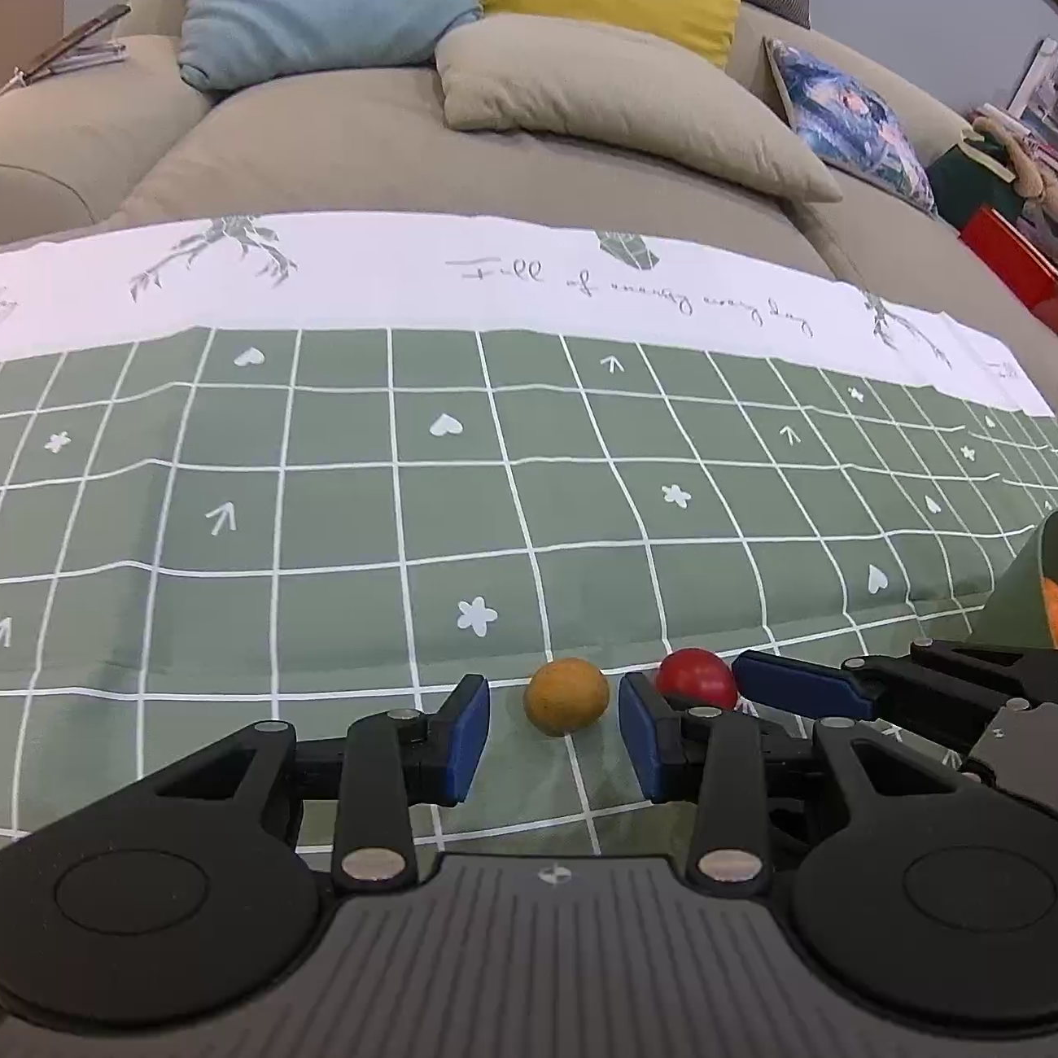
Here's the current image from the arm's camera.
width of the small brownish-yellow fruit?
2.8 centimetres
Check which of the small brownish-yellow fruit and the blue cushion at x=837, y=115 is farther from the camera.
the blue cushion
